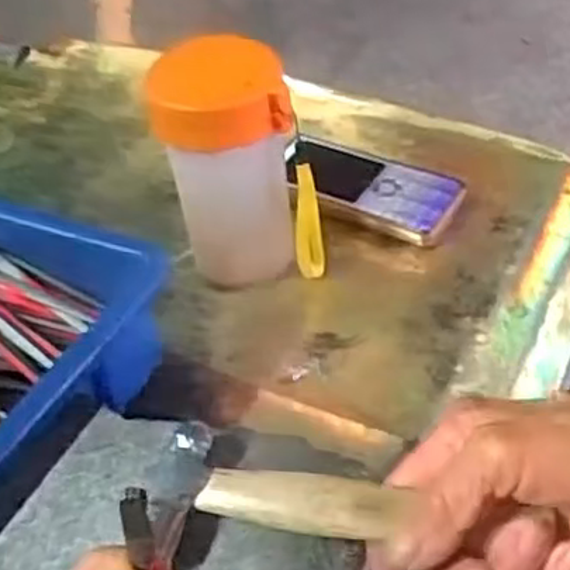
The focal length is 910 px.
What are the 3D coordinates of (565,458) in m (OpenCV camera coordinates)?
(0.090, 0.056, 0.296)

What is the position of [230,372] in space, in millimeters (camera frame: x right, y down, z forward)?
(-29, 46, 488)

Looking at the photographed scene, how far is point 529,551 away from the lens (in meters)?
0.31

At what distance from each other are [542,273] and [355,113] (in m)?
0.19

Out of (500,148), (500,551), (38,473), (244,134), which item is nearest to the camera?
(500,551)

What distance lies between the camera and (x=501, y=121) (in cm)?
160.7

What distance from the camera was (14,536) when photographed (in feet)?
1.19

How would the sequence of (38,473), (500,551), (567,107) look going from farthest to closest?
(567,107), (38,473), (500,551)

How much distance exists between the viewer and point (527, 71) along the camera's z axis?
1661 millimetres

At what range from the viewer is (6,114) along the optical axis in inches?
26.91

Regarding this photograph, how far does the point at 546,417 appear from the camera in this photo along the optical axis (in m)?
0.30

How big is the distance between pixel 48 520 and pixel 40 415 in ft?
0.17

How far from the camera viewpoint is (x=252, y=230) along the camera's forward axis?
1.716ft

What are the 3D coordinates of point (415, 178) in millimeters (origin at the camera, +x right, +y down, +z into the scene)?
(81, -67, 565)

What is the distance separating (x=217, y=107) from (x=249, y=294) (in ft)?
0.42

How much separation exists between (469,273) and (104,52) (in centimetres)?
36.6

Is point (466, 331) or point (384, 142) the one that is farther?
point (384, 142)

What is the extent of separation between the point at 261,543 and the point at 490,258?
0.818ft

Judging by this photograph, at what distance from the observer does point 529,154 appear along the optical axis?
1.970ft

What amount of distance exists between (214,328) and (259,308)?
3.0 centimetres

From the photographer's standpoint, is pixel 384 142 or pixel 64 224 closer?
pixel 64 224

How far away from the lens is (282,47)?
1.91 meters

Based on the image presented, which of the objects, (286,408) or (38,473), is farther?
(286,408)
